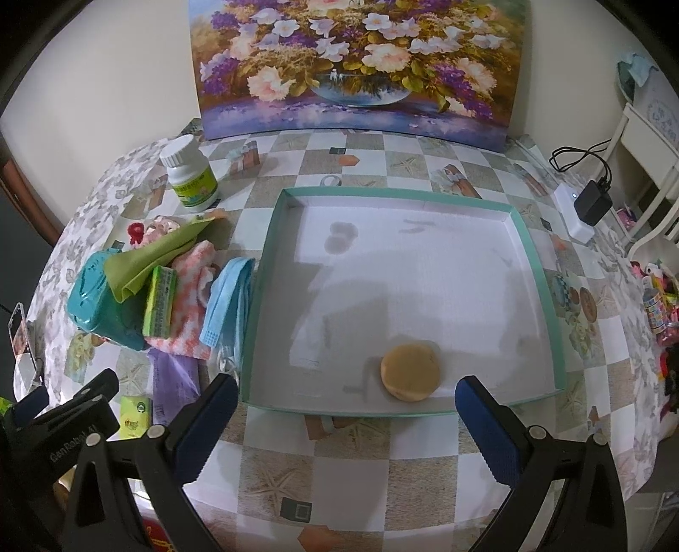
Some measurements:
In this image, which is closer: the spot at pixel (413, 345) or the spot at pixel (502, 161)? The spot at pixel (413, 345).
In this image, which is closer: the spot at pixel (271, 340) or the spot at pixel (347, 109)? The spot at pixel (271, 340).
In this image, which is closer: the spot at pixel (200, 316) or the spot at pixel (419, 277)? The spot at pixel (200, 316).
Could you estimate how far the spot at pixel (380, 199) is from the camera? 0.29 m.
